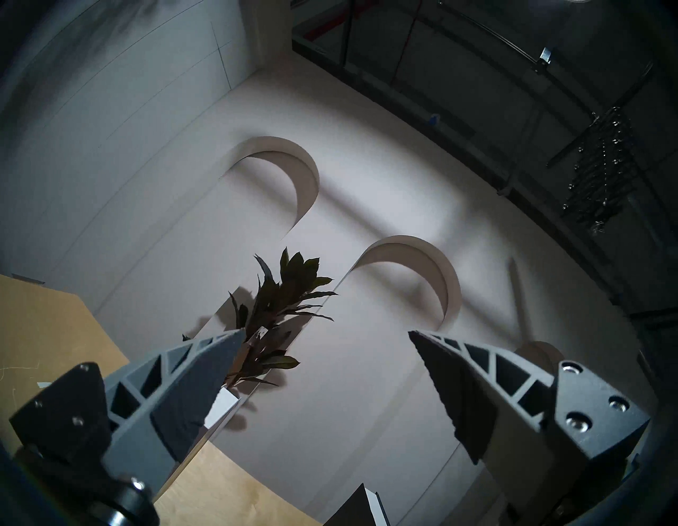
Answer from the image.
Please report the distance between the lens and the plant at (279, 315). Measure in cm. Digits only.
150.7
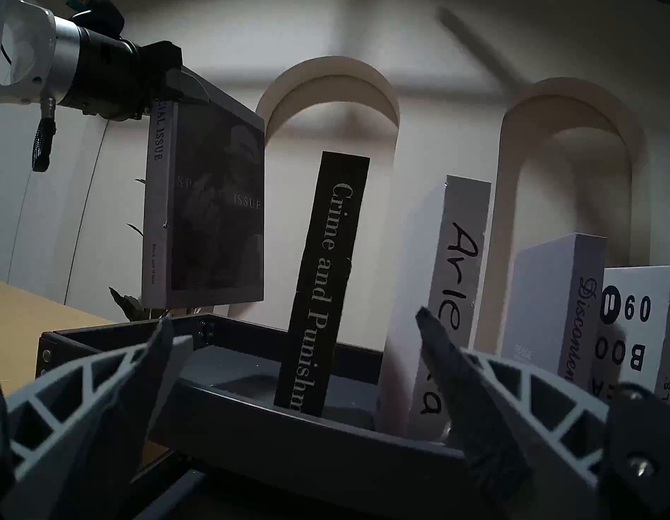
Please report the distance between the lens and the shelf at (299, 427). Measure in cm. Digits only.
25.2
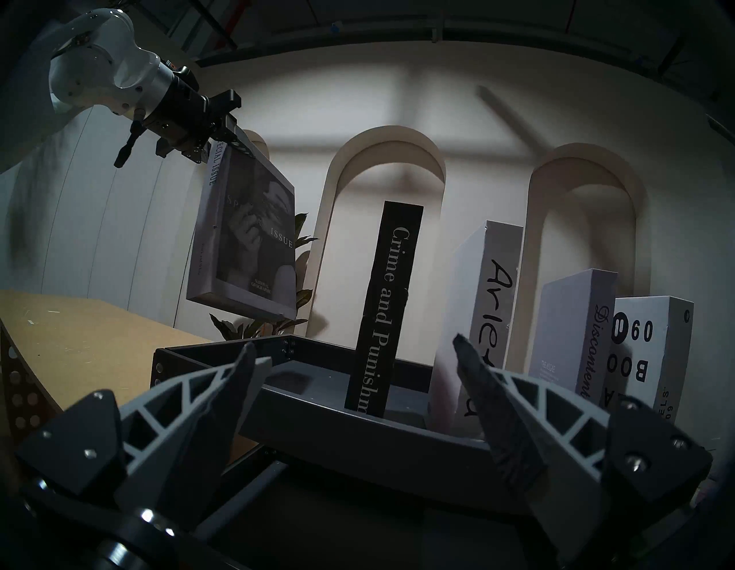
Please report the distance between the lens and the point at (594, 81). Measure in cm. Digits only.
148.4
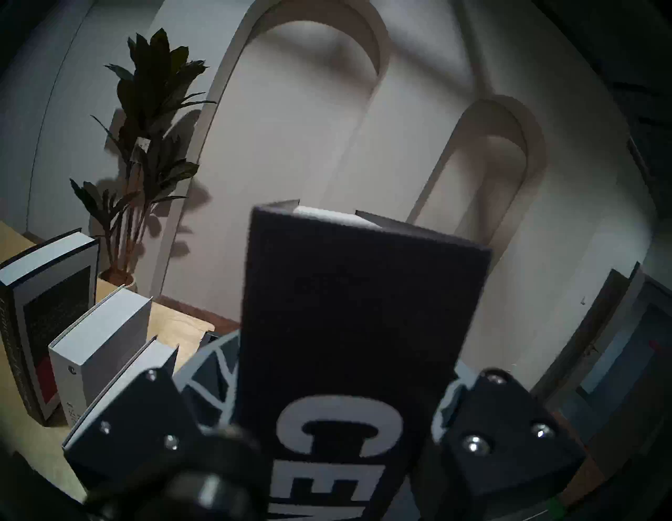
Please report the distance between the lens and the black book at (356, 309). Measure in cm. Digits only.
5.9
